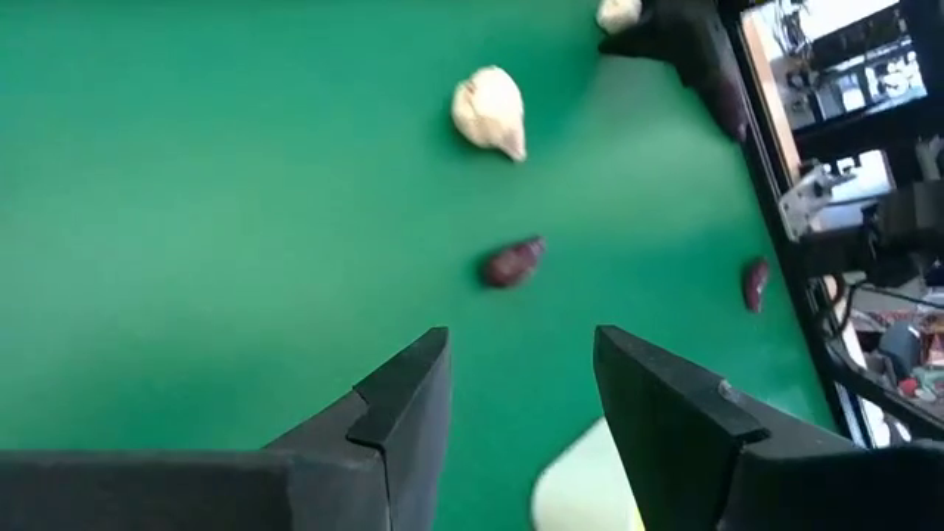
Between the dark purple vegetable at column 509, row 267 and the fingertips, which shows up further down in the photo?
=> The fingertips.
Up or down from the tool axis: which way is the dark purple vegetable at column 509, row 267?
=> Down.
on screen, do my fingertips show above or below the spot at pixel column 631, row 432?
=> Above.
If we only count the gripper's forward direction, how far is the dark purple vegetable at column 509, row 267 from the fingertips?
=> 17.7 centimeters forward.
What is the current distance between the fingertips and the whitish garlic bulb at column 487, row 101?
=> Approximately 21.1 centimeters.
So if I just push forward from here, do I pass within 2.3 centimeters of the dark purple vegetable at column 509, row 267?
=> no
